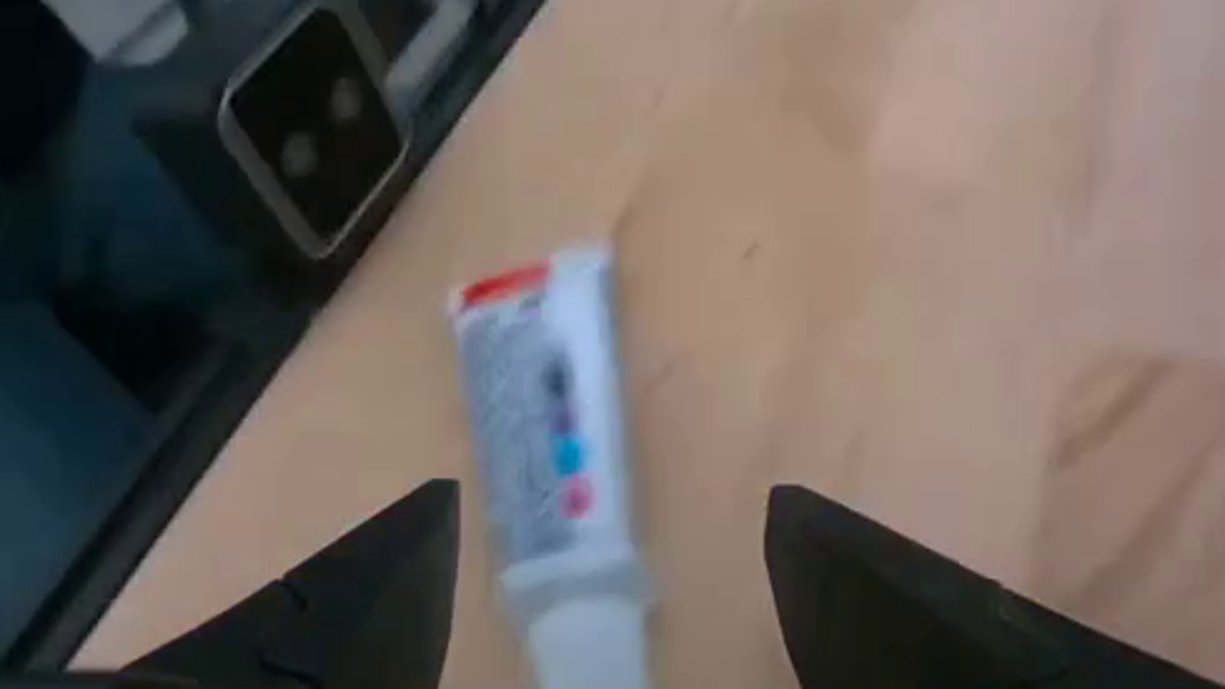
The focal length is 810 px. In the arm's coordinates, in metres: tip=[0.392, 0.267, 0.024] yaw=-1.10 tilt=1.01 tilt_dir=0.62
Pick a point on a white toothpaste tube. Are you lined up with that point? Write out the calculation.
White toothpaste tube: at (534, 316)
Spot straight below the gripper: (656, 593)
Gap right in the picture: about -0.019 m
Gap up in the picture: about 0.053 m
Picture right, in the arm's axes = (cos(yaw), sin(yaw)) = (cos(-1.10), sin(-1.10)) = (0.454, -0.891)
Picture up, in the arm's axes = (-sin(yaw), cos(yaw)) = (0.891, 0.454)
Move = gap right * picture right + gap up * picture up = -0.019 * (0.454, -0.891) + 0.053 * (0.891, 0.454) = (0.039, 0.041) m
Target = tip + move = (0.392, 0.267) + (0.039, 0.041) = (0.431, 0.308) m
Distance to move = sqrt(0.039^2 + 0.041^2) = 0.057 m
Lined up (within 0.02 m)? 0.057 >= 0.02, so no
